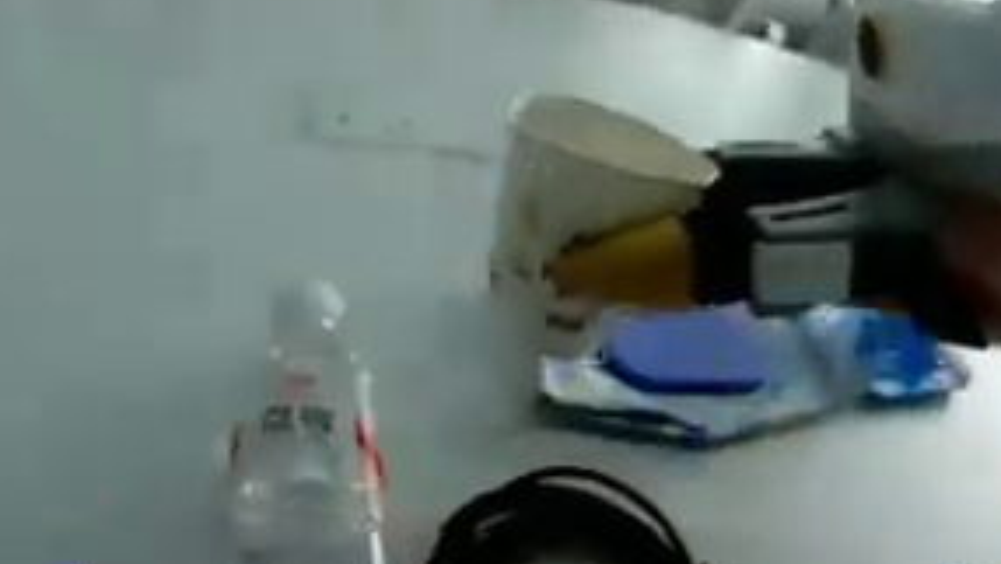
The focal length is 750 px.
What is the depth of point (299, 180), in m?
0.454
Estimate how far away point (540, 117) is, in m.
0.270
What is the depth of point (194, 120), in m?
0.476
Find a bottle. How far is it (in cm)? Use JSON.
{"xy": [313, 425], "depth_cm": 23.3}
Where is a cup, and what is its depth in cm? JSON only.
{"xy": [593, 166], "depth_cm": 23.4}
